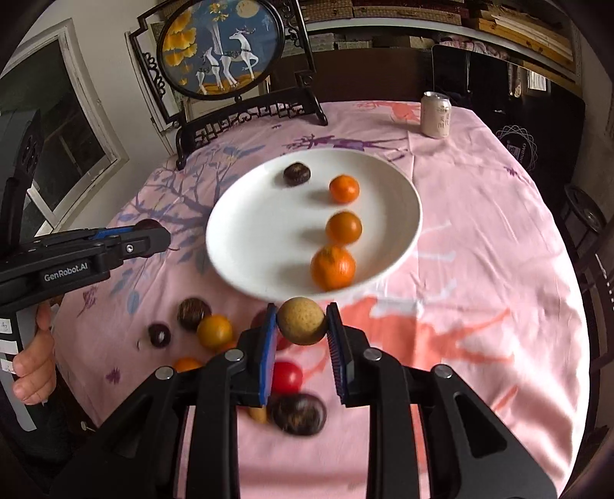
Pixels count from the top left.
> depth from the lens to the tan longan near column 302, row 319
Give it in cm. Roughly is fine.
11 cm
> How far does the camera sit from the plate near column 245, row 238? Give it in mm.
289 mm
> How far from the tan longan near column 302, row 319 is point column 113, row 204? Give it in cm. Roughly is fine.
140 cm
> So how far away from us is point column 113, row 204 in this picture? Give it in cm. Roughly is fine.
98 cm
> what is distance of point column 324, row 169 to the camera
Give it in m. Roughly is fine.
0.34 m
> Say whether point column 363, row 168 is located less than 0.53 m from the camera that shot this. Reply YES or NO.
YES
